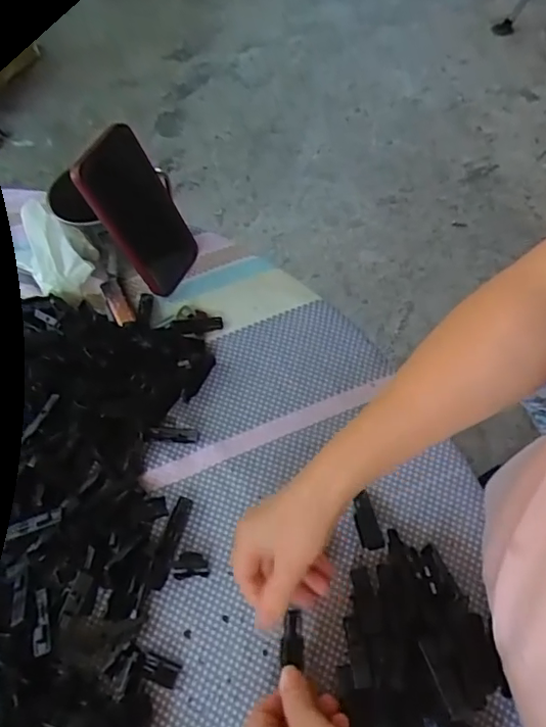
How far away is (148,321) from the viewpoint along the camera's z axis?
0.589 m

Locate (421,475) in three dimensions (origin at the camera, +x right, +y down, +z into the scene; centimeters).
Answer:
(12.7, 9.5, 49.1)

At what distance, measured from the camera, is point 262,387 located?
0.549 meters

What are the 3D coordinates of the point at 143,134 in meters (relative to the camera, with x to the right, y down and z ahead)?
(-0.512, -0.908, 2.279)

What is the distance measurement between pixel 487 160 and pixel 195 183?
0.968 meters

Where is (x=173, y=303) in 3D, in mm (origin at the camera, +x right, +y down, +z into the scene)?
(-104, -62, 599)

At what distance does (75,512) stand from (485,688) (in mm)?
333

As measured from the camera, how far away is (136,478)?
50.8 centimetres

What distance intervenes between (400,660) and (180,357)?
0.308 m

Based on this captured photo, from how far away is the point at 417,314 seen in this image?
1.542 meters

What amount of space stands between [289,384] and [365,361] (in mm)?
77

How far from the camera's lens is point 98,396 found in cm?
50.9

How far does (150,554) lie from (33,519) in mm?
104

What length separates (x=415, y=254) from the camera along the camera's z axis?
1.669 metres

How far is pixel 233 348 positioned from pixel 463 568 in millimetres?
286

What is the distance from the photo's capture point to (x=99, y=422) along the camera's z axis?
509 millimetres

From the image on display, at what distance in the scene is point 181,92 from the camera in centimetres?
221.8

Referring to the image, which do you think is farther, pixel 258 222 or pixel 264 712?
pixel 258 222

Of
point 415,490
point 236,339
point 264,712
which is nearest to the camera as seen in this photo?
point 264,712

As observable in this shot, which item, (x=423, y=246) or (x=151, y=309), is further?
(x=423, y=246)

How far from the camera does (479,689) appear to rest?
0.389 meters

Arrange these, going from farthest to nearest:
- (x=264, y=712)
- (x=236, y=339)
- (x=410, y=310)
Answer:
(x=410, y=310) → (x=236, y=339) → (x=264, y=712)

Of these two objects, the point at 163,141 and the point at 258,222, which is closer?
the point at 258,222
